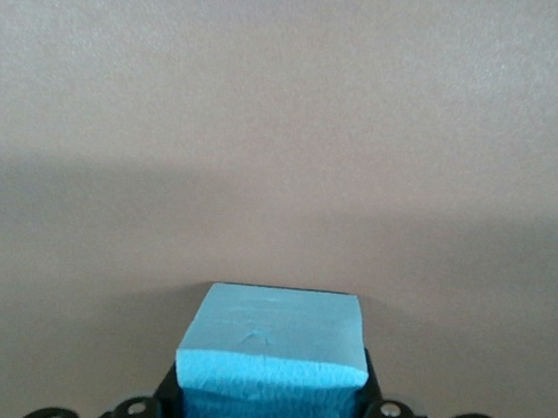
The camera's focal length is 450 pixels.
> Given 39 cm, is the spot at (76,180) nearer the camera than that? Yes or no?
Yes.
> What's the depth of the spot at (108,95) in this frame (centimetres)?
Around 17.4 cm.
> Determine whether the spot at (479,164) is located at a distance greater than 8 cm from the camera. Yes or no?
Yes.
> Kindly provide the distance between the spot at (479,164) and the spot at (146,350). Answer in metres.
Around 0.158 m.
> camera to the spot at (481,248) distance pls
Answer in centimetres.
Around 17.7 cm.
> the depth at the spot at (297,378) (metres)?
Around 0.125 m.
